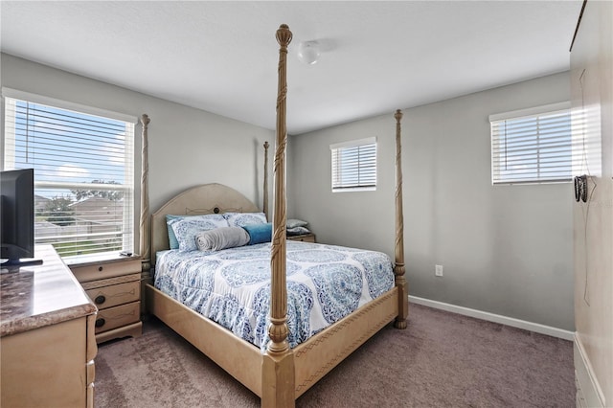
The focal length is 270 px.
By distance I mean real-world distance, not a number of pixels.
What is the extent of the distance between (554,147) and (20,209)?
3.92 metres

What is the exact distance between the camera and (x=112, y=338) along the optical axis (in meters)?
2.33

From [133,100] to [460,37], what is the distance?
10.1 feet

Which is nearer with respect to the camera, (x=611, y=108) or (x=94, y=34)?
(x=611, y=108)

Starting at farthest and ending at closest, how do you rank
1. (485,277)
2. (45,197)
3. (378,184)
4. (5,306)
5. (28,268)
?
1. (378,184)
2. (485,277)
3. (45,197)
4. (28,268)
5. (5,306)

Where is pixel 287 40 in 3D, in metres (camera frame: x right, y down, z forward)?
(-0.10, -0.88, 1.46)

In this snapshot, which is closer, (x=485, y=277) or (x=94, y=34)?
(x=94, y=34)

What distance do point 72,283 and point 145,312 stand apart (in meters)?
2.05

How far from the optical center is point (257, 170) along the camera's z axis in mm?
4094

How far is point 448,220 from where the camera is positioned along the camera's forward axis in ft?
10.1

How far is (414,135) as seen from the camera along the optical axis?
11.0ft

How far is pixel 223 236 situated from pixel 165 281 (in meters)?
0.66

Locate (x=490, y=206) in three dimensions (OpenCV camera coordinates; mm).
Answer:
(1906, 25, 2816)

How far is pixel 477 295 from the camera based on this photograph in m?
2.89

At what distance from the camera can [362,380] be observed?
187cm

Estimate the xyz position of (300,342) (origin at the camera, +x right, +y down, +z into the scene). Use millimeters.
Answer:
(-37, 816, 1605)

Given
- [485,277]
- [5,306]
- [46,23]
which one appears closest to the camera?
[5,306]

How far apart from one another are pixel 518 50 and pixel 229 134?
3.19m

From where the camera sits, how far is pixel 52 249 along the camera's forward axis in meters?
1.82

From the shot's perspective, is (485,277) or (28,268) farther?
(485,277)

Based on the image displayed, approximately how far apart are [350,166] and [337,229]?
957mm

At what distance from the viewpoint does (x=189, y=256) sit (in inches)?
101

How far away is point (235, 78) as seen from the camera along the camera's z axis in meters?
2.60
